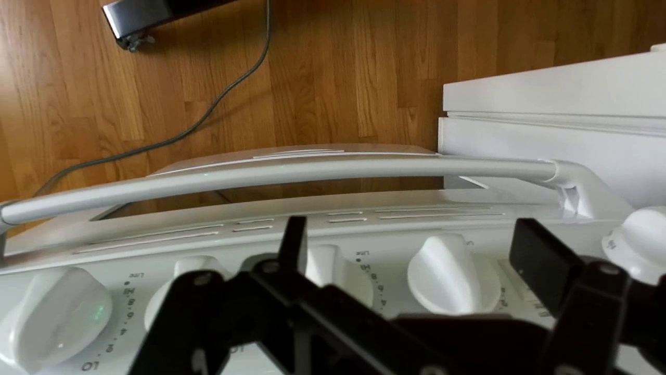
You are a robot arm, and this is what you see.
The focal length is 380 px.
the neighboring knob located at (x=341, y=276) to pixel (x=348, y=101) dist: 91.0 cm
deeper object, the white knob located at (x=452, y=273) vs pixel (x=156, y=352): the white knob located at (x=452, y=273)
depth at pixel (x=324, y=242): 26.2 cm
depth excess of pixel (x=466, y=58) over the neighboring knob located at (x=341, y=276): 86.8 cm
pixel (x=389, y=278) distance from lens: 23.0 cm
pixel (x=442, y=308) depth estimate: 19.9 cm
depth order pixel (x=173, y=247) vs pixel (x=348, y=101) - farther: pixel (x=348, y=101)
